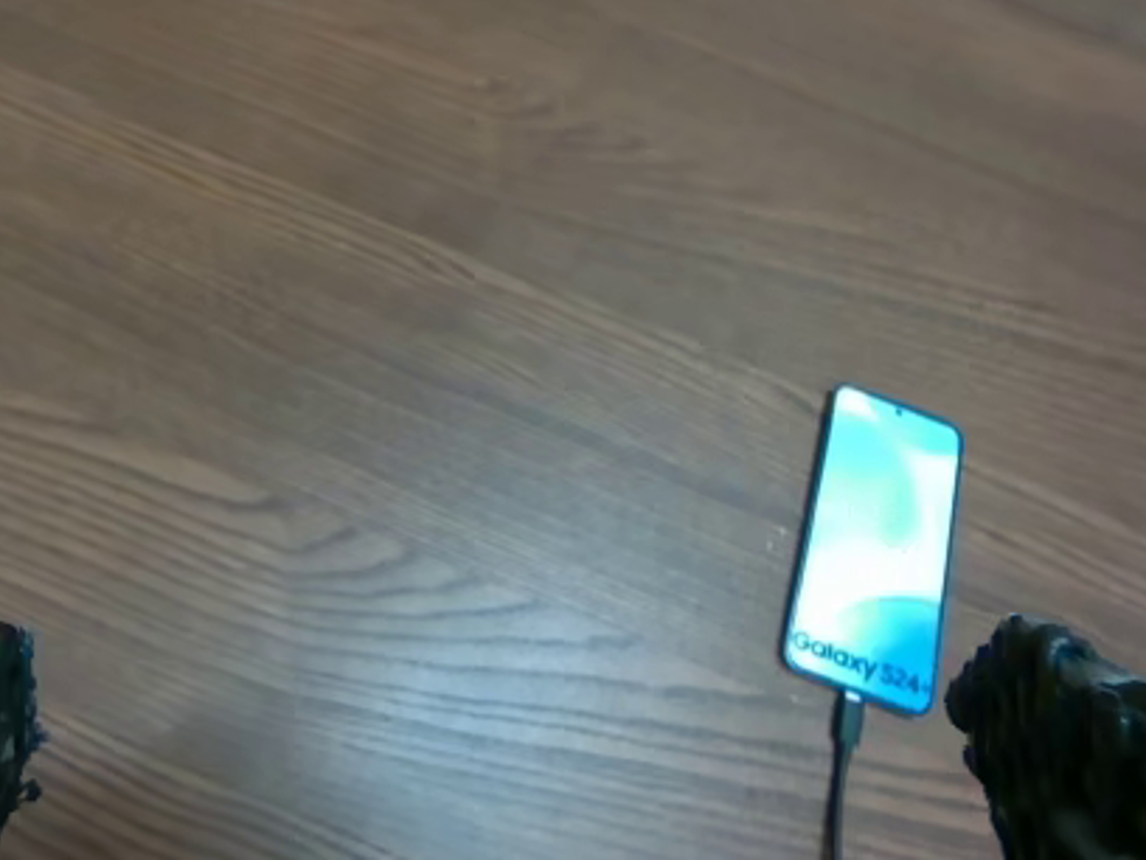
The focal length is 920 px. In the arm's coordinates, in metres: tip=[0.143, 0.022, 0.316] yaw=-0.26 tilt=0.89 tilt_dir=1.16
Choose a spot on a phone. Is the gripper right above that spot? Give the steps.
Phone: pixel (869, 591)
Where the gripper would land: (328, 742)
Offset right in the picture ≈ 0.260 m
Offset up in the picture ≈ 0.072 m
Picture right, in the arm's axes = (cos(yaw), sin(yaw)) = (cos(-0.26), sin(-0.26)) = (0.966, -0.257)
Picture up, in the arm's axes = (-sin(yaw), cos(yaw)) = (0.257, 0.966)
Move = offset right × picture right + offset up × picture up = 0.260 × (0.966, -0.257) + 0.072 × (0.257, 0.966) = (0.270, 0.003) m
Goal = tip + move = (0.143, 0.022) + (0.270, 0.003) = (0.413, 0.025) m
Length of the move = √(0.270² + 0.003²) = 0.270 m
Lined up (within 0.02 m)? 0.270 ≥ 0.02, so no
